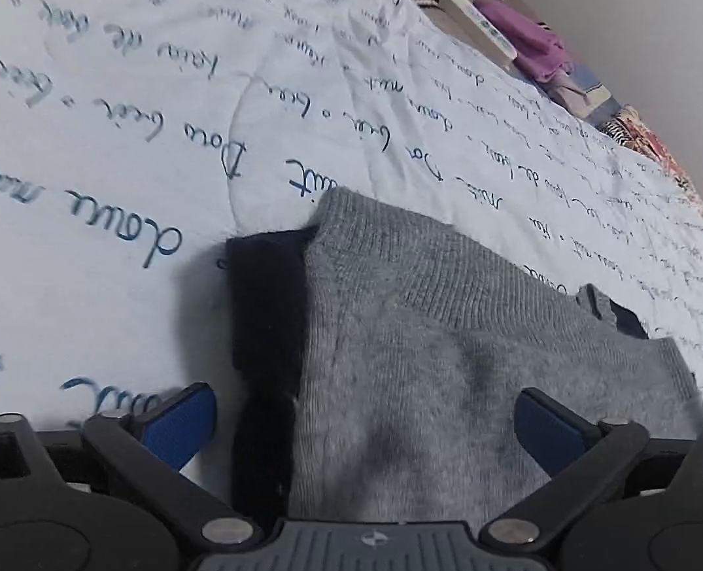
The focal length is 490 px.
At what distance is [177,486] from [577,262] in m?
0.379

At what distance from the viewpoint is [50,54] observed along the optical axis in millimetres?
184

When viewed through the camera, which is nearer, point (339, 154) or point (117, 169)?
point (117, 169)

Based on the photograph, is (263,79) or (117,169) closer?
(117,169)

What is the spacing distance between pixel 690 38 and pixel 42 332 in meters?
2.236

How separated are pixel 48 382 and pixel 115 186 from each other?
0.083 metres

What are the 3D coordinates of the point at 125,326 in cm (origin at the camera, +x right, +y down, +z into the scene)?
(-7.5, 1.4, 14.9)

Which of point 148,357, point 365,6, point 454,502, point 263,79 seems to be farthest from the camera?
point 365,6

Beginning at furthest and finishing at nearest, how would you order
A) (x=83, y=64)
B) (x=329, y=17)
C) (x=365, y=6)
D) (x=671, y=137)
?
(x=671, y=137) → (x=365, y=6) → (x=329, y=17) → (x=83, y=64)

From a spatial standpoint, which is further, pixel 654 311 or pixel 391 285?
pixel 654 311

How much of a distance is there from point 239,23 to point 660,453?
0.323 m

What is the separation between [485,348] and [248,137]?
15.6 centimetres

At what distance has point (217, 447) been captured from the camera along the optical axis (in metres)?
0.145

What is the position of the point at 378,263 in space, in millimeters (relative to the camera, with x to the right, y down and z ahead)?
(12, -10, 217)

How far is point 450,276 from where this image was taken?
249 millimetres

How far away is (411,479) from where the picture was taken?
0.168 meters

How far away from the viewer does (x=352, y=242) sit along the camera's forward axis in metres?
0.217

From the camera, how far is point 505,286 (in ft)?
0.906

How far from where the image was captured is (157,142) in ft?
0.647

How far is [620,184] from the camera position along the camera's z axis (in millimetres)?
575

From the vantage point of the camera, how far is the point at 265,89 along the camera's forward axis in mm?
263

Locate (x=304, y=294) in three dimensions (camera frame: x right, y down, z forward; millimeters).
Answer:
(-15, 3, 156)

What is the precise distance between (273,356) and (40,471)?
8.4cm
